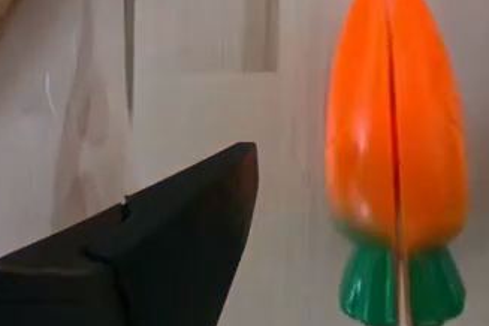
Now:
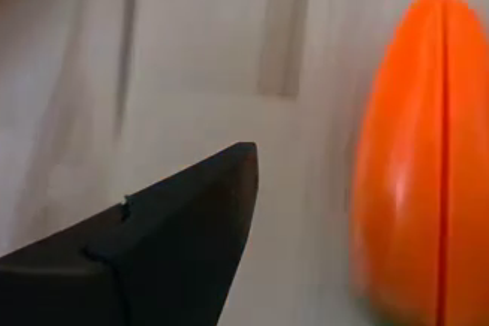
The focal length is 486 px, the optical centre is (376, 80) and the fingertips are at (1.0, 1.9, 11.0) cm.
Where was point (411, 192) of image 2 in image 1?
[369, 143]
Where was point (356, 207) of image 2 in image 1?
[329, 158]
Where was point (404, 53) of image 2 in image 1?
[358, 26]
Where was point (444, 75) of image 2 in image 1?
[390, 44]
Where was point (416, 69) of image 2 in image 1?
[368, 40]
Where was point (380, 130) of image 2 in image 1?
[343, 94]
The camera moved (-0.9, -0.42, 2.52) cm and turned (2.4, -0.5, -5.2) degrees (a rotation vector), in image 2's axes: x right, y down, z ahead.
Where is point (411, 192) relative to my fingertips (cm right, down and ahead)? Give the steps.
Match in image 1: (369, 143)
Lens distortion: small
With the camera's turn undone = (369, 143) rotated by (-2.4, 0.5, 5.2) degrees = (367, 163)
Shift in x = 367 - 411 = -44 px
Pixels from centre = 367 - 376 = -9 px
Depth = (focal length * move right - pixels from centre * move ahead) / shift = (486 * (-0.9) - (-9) * 2.52) / (-44) = (-437.4 - (-22.68)) / (-44) = -414.72 / (-44) = 9.4 cm
Right of the camera = (x - centre x) * depth / focal length = (411 - 376) * 9.4 / 486 = 0.7 cm
Down from the camera = (y - centre y) * depth / focal length = (192 - 80) * 9.4 / 486 = 2.2 cm
From the fingertips = (right, down, depth) - fingertips = (0.7, 2.2, 9.4) - (1.0, 1.9, 11.0) = (-0.3, 0.3, -1.6) cm
Between the fingers? yes
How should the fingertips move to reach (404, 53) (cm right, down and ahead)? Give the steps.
Match in image 1: (358, 26)
Lens distortion: small
With the camera's turn undone = (358, 26) rotated by (-2.4, 0.5, 5.2) degrees = (366, 45)
Shift in x = 366 - 404 = -38 px
Pixels from centre = 366 - 376 = -10 px
Depth = (focal length * move right - pixels from centre * move ahead) / shift = (486 * (-0.9) - (-10) * 2.52) / (-38) = (-437.4 - (-25.2)) / (-38) = -412.2 / (-38) = 10.8 cm
Right of the camera = (x - centre x) * depth / focal length = (404 - 376) * 10.8 / 486 = 0.6 cm
Down from the camera = (y - centre y) * depth / focal length = (53 - 80) * 10.8 / 486 = -0.6 cm
From the fingertips = (right, down, depth) - fingertips = (0.6, -0.6, 10.8) - (1.0, 1.9, 11.0) = (-0.4, -2.5, -0.2) cm
Between the fingers? no
